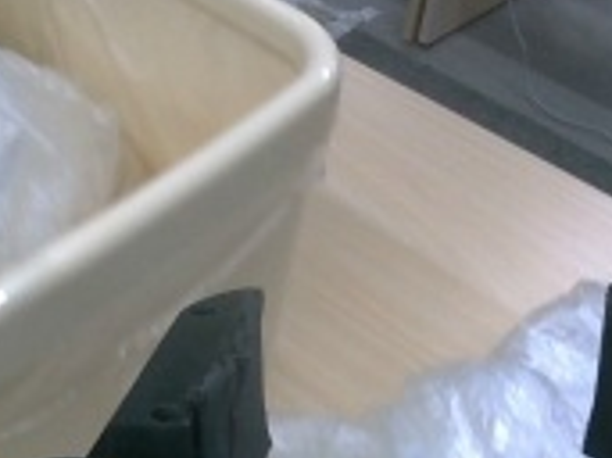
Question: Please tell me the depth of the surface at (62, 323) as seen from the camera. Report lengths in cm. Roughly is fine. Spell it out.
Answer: Fifteen centimetres

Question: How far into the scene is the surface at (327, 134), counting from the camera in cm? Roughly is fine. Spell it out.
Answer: Twenty centimetres

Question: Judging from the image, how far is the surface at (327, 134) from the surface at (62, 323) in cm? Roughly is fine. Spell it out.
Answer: Eight centimetres

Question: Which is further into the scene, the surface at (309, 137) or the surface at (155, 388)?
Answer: The surface at (309, 137)

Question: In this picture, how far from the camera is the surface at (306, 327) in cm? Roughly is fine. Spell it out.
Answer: Thirty-three centimetres

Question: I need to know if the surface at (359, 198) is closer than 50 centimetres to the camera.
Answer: Yes

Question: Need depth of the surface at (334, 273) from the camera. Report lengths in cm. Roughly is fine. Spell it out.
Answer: Thirty-five centimetres

